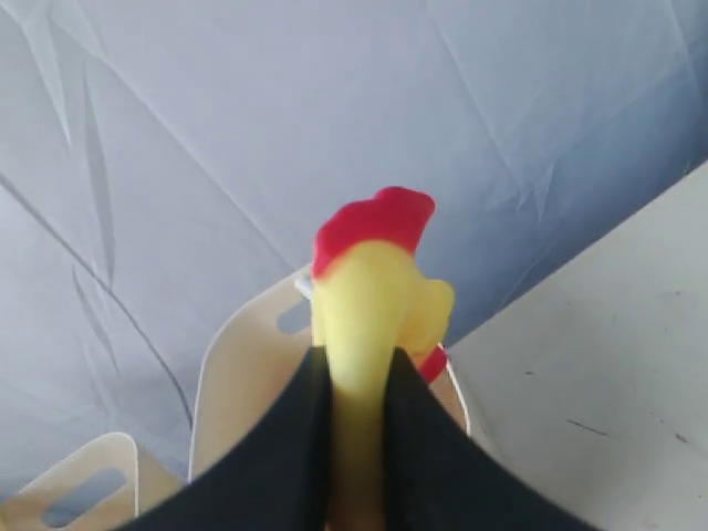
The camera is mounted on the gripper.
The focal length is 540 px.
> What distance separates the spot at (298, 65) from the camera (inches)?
~18.7 inches
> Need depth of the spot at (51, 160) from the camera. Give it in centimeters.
~46.1 centimeters
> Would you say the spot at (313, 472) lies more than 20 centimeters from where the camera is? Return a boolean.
false
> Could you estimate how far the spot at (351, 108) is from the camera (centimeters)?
~50.5 centimeters
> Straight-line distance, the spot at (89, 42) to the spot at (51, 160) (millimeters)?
~105 millimeters
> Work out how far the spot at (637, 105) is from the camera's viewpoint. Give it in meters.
~0.583 meters
